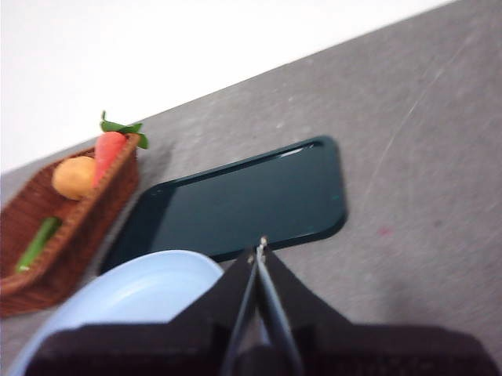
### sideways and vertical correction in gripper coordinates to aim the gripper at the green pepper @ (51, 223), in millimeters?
left: 254; down: 129

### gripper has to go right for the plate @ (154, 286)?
No.

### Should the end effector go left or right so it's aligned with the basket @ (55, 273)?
left

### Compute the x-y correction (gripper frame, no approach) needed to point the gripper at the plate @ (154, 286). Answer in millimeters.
left: 95; down: 130

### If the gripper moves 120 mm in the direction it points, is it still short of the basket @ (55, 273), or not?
Yes.

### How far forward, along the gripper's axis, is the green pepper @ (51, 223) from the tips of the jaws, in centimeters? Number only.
28.9

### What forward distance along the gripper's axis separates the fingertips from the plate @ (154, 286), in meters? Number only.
0.166

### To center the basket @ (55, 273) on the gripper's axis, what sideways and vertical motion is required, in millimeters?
left: 191; down: 126

